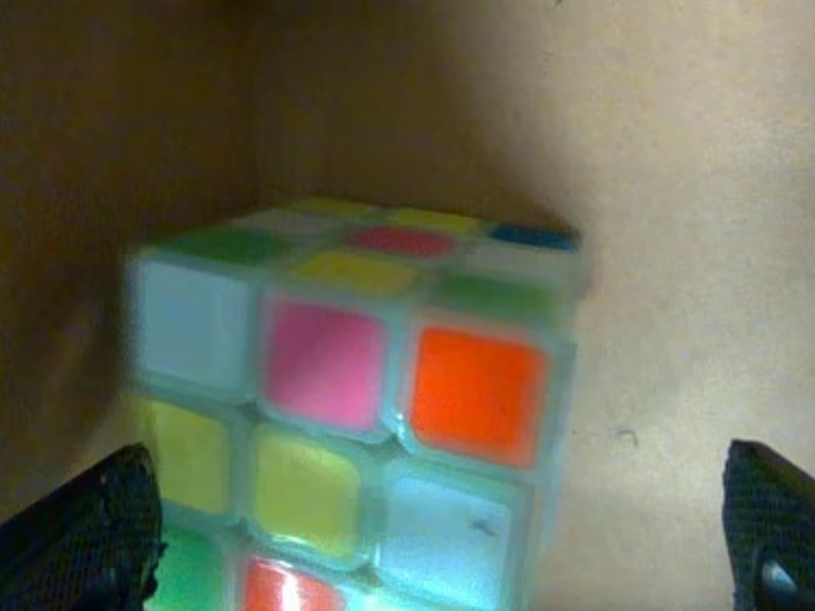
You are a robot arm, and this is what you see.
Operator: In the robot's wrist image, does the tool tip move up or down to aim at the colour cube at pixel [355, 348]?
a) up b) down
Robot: a
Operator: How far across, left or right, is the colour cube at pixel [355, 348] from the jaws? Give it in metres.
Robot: 0.009m left.
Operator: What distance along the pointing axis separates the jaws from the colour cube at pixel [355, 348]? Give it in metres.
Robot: 0.008m.
